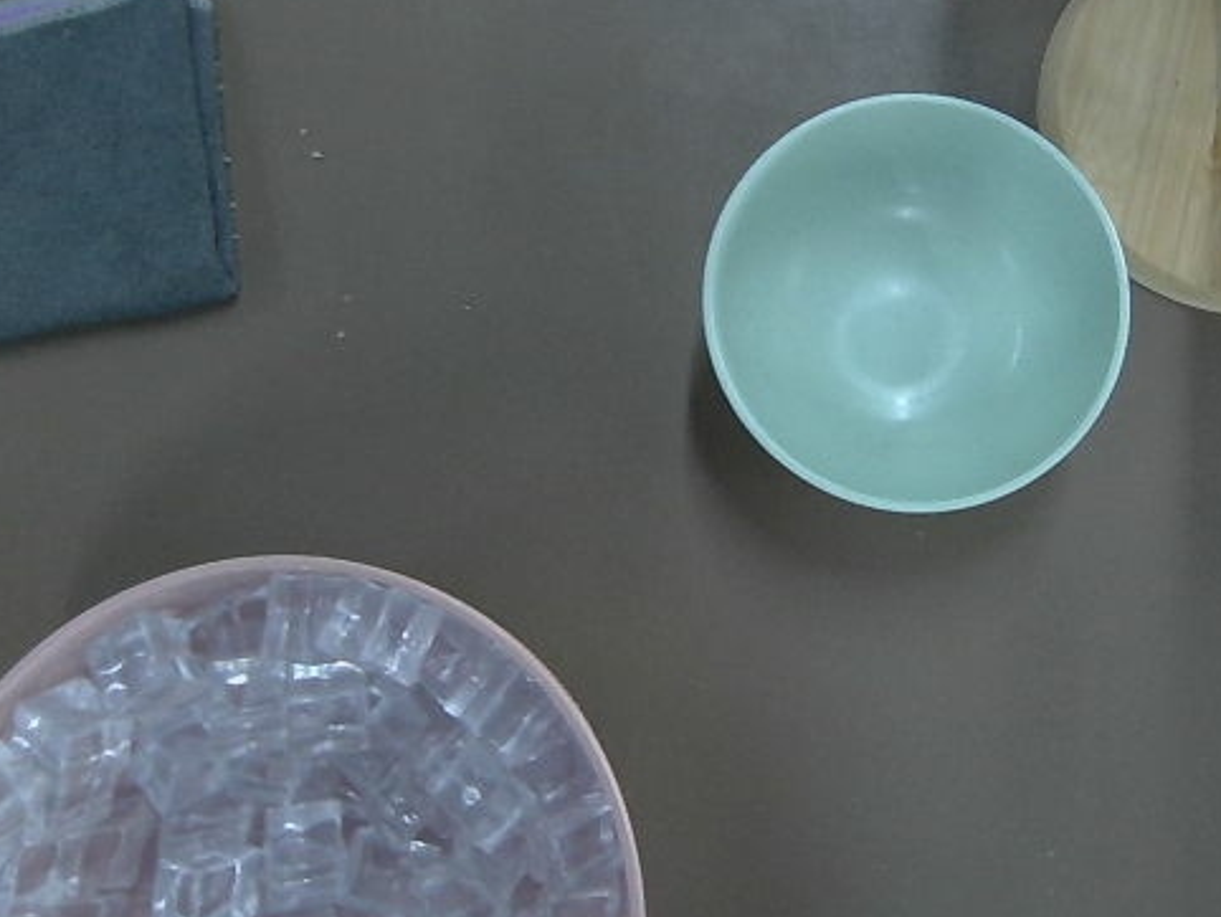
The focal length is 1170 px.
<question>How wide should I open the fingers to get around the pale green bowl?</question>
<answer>0.134 meters.</answer>
